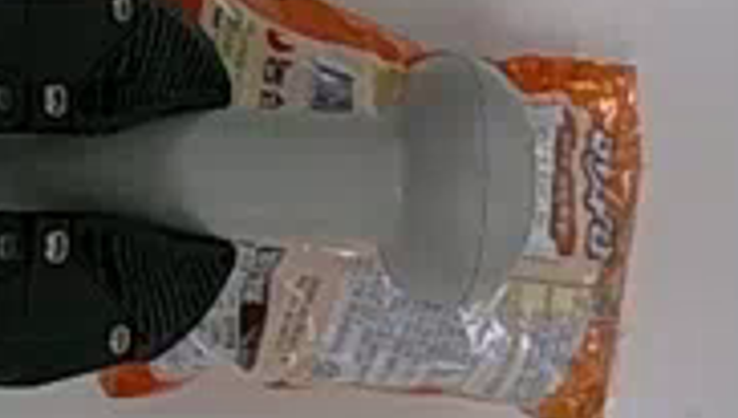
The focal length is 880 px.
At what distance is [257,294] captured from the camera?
0.31 m

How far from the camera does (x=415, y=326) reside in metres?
0.33

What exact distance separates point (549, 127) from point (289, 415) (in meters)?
0.16

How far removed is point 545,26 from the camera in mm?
413

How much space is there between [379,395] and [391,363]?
6.7cm

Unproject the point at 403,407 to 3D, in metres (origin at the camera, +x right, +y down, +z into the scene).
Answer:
(0.016, 0.088, 0.398)

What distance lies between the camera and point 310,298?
317mm

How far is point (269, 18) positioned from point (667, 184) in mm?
247

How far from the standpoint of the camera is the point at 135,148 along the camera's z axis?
20.8cm

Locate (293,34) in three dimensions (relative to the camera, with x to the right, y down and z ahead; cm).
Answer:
(-2.5, -6.0, 30.4)

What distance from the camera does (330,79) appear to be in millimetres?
304

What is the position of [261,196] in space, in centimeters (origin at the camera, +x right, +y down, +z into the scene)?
(-2.4, -0.3, 21.2)

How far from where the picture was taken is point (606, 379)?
1.287 ft

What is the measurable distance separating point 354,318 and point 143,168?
131 mm

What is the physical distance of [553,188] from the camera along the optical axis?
1.142ft

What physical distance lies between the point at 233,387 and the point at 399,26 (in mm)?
164

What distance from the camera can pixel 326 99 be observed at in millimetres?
302
